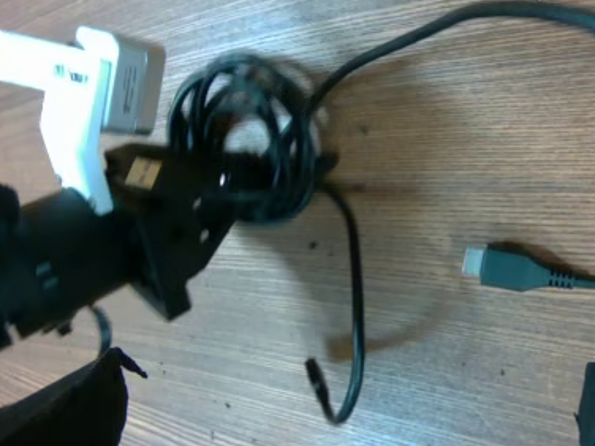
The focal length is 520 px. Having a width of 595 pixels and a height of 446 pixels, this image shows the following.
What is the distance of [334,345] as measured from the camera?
32.0 cm

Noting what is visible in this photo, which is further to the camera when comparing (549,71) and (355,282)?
(355,282)

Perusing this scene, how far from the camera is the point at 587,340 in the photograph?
231 mm

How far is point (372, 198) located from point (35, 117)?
0.346 metres

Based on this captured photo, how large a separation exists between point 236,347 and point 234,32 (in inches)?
8.41

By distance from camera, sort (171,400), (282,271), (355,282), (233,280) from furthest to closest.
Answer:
(171,400)
(233,280)
(282,271)
(355,282)

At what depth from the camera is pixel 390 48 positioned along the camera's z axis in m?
0.270

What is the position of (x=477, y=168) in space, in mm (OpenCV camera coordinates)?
(92, -28, 252)

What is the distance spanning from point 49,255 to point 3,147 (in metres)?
0.347

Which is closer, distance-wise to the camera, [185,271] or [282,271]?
[185,271]

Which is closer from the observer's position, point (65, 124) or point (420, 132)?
point (65, 124)

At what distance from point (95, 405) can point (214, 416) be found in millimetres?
324

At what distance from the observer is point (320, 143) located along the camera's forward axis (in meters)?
0.307

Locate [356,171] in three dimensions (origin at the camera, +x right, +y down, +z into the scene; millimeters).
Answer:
(35, -30, 294)

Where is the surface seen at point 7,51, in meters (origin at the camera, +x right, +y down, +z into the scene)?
(-0.124, -0.075, 0.233)

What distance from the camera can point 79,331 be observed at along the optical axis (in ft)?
1.589

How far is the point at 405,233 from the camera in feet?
0.922

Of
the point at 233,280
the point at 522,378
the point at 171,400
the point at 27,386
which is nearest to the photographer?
the point at 522,378

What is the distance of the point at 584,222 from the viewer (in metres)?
0.225

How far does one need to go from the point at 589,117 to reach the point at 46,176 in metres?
0.445

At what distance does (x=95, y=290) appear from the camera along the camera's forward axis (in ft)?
0.824

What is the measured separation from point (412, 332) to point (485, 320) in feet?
0.143

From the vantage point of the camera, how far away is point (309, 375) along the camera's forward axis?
0.332m
